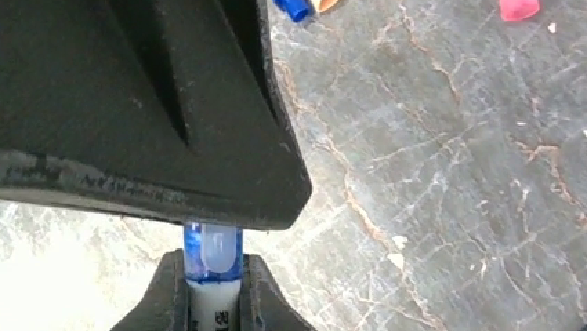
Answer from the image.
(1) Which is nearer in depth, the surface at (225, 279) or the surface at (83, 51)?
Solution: The nearer one is the surface at (83, 51).
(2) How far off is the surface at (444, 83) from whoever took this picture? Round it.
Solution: The surface at (444, 83) sits about 24 cm away.
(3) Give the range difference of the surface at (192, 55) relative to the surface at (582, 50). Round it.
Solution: Estimated -14 cm.
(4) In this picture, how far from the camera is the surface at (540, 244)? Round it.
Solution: 22 cm from the camera.
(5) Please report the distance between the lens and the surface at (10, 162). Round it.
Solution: Maybe 6 cm.
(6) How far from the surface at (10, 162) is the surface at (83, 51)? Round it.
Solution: Straight line: 2 cm.
